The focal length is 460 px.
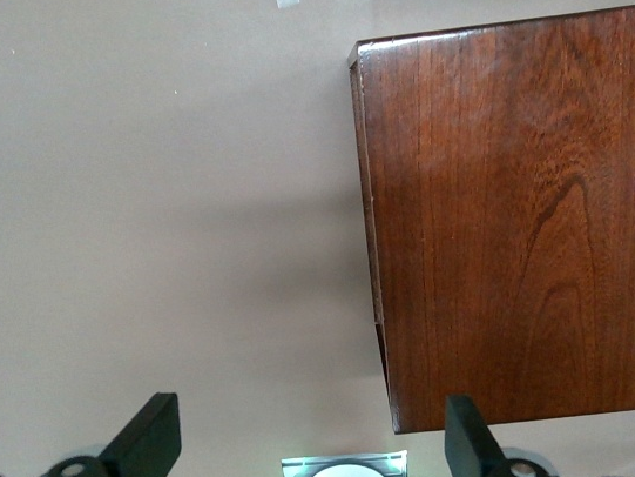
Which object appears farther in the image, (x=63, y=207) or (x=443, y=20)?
(x=63, y=207)

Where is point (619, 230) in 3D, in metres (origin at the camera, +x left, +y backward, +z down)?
(-0.242, -0.357, -0.006)

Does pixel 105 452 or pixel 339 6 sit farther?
pixel 339 6

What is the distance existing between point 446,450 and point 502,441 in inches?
24.92

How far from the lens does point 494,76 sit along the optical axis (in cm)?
32.4

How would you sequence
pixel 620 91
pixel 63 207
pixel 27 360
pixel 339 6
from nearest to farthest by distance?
pixel 620 91 → pixel 339 6 → pixel 63 207 → pixel 27 360

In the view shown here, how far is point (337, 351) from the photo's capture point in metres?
0.636

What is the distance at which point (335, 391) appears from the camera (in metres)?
0.657

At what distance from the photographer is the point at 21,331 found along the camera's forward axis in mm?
637

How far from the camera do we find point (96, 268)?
60.5 cm

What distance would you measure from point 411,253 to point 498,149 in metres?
0.102

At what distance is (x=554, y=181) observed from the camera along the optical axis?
34.6cm

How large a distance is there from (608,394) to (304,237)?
14.41 inches

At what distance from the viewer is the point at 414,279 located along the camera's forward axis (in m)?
0.373

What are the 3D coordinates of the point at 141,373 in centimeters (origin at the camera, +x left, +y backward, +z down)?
(25.4, -65.4, 19.5)

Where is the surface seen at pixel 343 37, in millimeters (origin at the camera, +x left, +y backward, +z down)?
(-29, -513, -225)

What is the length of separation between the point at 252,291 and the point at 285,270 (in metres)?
0.055

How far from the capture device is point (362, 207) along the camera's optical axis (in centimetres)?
57.2

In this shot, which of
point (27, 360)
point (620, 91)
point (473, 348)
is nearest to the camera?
point (620, 91)

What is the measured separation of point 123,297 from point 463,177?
478 millimetres

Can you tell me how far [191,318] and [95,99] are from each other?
29.9 cm

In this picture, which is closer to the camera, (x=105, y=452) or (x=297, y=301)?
(x=105, y=452)

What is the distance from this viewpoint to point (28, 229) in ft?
1.937
